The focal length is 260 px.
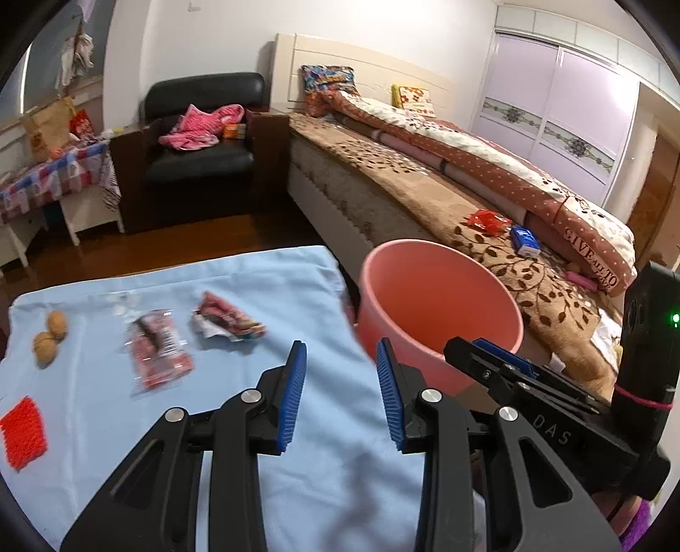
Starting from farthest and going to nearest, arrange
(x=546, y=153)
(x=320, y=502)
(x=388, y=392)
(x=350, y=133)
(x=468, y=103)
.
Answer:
(x=468, y=103) → (x=546, y=153) → (x=350, y=133) → (x=320, y=502) → (x=388, y=392)

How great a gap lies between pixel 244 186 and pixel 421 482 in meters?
1.313

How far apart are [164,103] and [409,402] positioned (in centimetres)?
180.0

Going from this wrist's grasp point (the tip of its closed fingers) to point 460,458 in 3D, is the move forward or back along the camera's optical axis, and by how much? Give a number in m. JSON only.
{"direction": "back", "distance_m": 0.081}

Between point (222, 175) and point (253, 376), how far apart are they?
114.0 cm

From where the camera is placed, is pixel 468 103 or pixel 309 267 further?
pixel 468 103

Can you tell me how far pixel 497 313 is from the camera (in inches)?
12.81

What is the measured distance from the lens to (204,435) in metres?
0.060

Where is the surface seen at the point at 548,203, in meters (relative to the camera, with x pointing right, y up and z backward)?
(0.482, 0.178, -0.449)

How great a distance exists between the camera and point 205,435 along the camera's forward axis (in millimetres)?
60

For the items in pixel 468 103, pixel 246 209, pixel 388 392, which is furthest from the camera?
pixel 468 103

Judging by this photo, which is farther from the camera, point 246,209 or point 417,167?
point 246,209

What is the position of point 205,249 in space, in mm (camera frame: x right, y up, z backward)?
(-606, 135, -1054)

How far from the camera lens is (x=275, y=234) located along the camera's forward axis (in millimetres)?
1209

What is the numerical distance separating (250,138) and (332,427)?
1283 mm

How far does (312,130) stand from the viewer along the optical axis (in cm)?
105.6

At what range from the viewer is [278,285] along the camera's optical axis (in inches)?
11.65

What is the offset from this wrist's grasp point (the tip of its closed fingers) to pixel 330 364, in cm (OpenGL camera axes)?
(-1.0, -4.4, -10.5)

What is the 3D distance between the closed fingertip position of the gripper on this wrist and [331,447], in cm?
11.1

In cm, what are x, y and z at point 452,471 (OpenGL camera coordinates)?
(2.6, -4.5, -4.5)

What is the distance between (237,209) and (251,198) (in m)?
0.094

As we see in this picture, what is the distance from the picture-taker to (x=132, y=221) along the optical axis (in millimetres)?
988

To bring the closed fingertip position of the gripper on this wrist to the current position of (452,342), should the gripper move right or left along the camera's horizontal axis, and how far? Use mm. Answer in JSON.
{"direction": "right", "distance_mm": 71}

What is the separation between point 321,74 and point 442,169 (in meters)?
1.232

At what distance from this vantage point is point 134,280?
0.823 feet

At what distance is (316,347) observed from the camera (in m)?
0.248

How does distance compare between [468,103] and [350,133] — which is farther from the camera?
[468,103]
